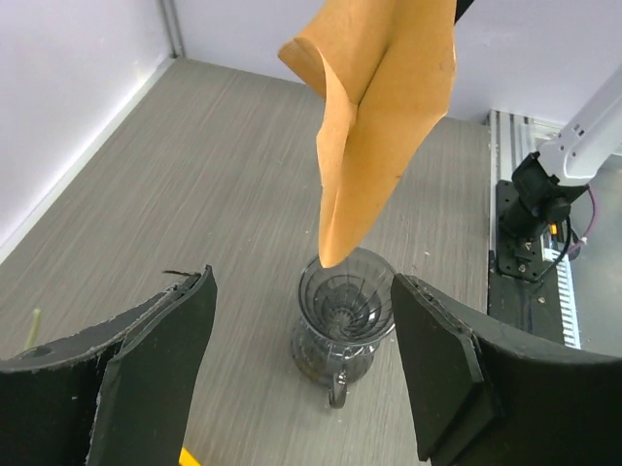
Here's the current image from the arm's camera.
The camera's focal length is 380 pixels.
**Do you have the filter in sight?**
Yep.

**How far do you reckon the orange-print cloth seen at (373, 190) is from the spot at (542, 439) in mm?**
Orange-print cloth not found.

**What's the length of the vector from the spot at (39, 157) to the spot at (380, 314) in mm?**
589 mm.

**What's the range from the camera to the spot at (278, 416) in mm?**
461 mm.

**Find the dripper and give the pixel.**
(345, 316)

